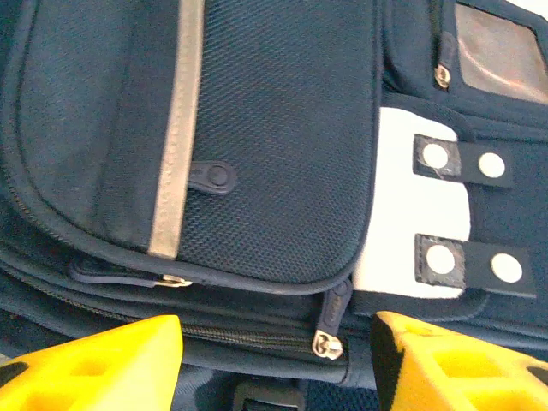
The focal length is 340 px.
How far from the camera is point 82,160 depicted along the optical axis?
0.118m

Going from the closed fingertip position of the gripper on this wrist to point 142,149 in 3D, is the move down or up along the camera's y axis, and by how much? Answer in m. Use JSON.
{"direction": "up", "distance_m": 0.056}

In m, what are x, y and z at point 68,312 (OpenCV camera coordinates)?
(-0.077, 0.041, 0.127)

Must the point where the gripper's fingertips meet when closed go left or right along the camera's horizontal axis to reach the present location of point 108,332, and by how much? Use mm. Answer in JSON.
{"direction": "left", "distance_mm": 40}

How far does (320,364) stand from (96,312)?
9.6cm

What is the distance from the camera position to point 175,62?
0.133 metres

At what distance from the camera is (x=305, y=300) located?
15.6cm

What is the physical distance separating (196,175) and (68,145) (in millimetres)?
45

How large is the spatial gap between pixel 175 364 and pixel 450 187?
0.551 feet

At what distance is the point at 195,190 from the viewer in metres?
0.128

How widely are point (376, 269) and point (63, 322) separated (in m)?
0.136

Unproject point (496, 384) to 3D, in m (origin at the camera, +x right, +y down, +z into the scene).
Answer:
(0.039, 0.031, 0.057)

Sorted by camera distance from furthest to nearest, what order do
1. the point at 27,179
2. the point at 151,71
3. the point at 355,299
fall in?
1. the point at 355,299
2. the point at 151,71
3. the point at 27,179

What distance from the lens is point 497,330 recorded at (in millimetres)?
176

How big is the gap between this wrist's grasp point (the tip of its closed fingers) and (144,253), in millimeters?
54

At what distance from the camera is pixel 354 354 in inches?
6.00

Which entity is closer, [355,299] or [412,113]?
[355,299]

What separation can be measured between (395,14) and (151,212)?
20.3 cm

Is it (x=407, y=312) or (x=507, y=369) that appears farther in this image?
(x=407, y=312)

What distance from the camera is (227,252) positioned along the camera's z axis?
0.127 meters

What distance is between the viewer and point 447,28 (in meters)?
0.239

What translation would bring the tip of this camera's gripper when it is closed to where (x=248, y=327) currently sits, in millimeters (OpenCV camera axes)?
(-10, 17, 51)

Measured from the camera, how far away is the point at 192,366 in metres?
0.135

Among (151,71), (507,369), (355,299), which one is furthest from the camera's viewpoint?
(355,299)

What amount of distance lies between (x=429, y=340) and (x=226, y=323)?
8.9cm

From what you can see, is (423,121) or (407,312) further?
(423,121)

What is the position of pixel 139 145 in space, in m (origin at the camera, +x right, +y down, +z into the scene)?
(-0.048, -0.023, 0.124)
